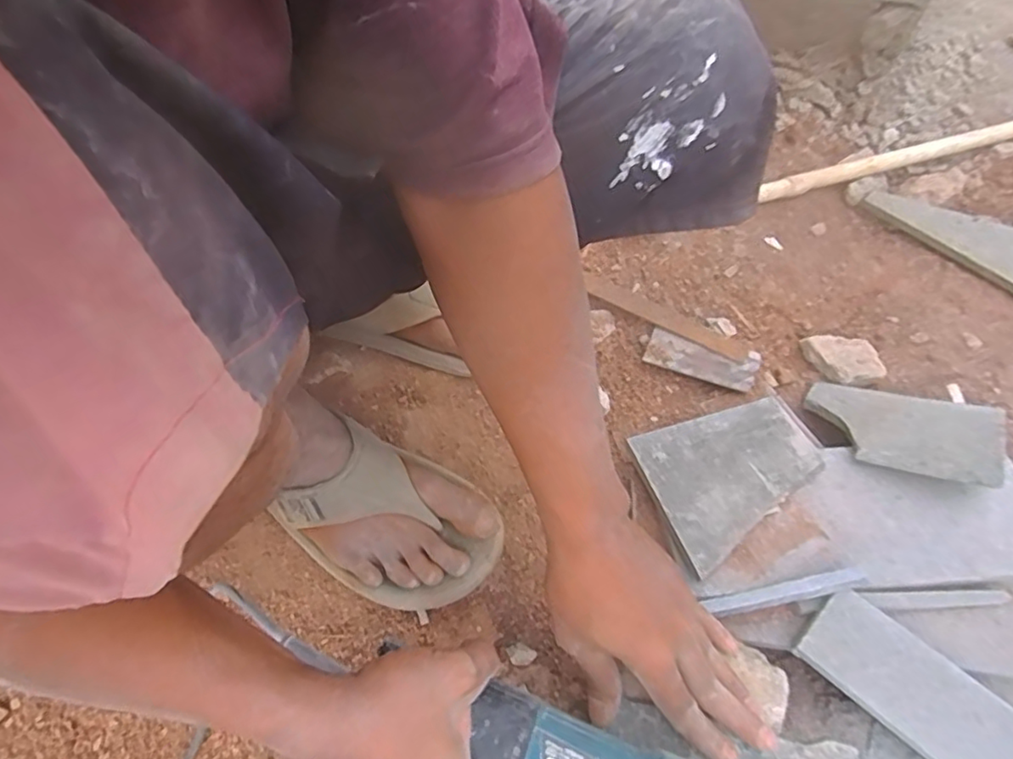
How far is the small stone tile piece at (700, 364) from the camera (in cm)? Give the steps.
Opposite edges: (646, 345), (756, 377)
Real size: about 12.2 cm
Size in pixels = sqrt((756 - 646)^2 + (377 - 345)^2) = 115 px
Focal length: about 590 px
Depth = focal length * real size / size in pixels = 590 * 12.2 / 115 = 62.6 cm
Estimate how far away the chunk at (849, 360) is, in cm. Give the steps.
Opposite edges: (802, 355), (885, 366)
Real size: about 9.0 cm
Size in pixels = sqrt((885 - 802)^2 + (366 - 355)^2) = 84 px
Depth = focal length * real size / size in pixels = 590 * 9.0 / 84 = 63.2 cm
